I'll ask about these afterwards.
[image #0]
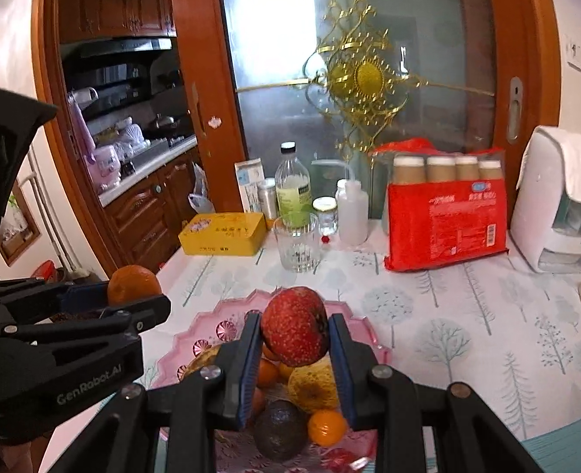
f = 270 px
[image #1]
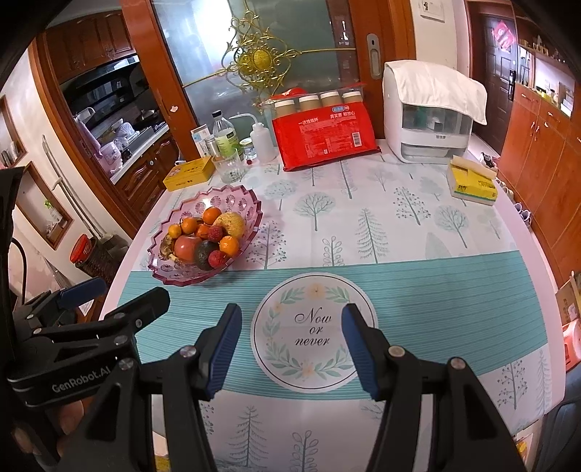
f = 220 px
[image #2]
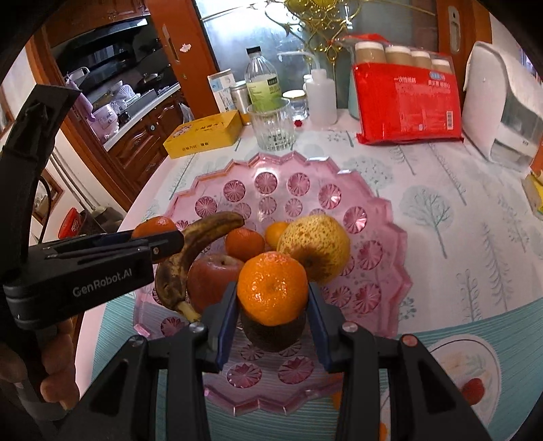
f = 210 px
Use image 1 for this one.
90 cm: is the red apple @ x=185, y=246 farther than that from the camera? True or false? false
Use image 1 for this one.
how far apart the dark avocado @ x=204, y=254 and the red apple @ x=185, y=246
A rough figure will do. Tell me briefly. Somewhere around 7 cm.
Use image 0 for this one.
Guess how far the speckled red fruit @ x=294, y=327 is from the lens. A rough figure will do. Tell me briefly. It's roughly 10 cm from the lens.
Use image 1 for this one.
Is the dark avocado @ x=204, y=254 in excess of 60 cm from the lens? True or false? false
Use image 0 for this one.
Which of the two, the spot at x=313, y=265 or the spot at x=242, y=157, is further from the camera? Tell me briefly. Probably the spot at x=242, y=157.
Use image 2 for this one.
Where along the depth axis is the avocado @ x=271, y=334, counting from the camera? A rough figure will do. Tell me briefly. Looks like 15 cm.
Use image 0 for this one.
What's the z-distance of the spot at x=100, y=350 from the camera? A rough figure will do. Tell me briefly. Maybe 7 cm.
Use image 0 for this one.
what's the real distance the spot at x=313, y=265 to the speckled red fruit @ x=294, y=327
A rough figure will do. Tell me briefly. I get 41 cm.
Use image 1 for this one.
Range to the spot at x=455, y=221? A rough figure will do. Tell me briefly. The spot at x=455, y=221 sits about 40 cm away.
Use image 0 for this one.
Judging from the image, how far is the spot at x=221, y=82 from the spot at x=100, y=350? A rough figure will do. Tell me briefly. Straight line: 62 cm.
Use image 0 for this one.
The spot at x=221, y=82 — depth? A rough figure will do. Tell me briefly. Estimated at 53 cm.
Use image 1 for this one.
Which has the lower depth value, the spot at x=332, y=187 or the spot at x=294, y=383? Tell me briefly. Closer: the spot at x=294, y=383
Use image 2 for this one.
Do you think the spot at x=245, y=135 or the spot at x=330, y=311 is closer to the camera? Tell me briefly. The spot at x=330, y=311 is in front.
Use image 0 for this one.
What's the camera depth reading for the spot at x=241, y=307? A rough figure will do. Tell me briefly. About 36 cm from the camera.
